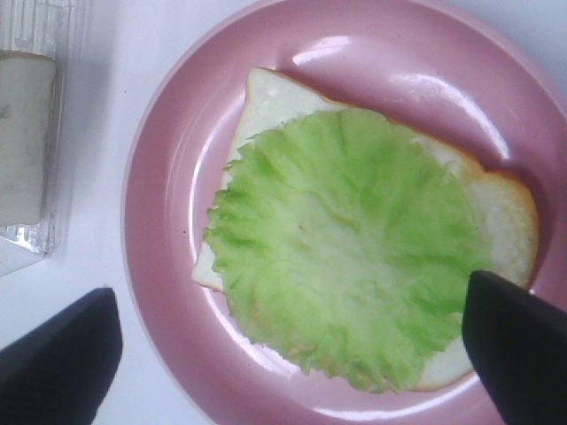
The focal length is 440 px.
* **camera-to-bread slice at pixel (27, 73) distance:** 26 cm.
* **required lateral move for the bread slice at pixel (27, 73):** Left.
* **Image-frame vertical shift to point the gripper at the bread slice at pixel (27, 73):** Up.
